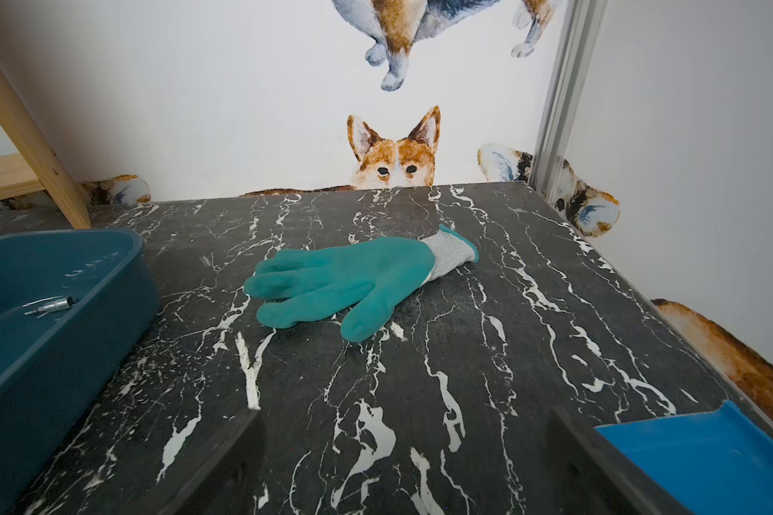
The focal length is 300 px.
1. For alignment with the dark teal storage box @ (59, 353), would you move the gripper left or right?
left
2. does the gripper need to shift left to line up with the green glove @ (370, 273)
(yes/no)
yes
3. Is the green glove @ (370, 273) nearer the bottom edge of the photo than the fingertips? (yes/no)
no
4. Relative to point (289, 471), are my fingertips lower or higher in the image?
higher
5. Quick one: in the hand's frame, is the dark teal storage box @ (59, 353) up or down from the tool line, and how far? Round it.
down: 4cm
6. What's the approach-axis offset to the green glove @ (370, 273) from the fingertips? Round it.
19cm
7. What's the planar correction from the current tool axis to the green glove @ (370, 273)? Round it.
left: 4cm, down: 6cm
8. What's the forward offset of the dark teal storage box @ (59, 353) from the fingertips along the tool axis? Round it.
7cm
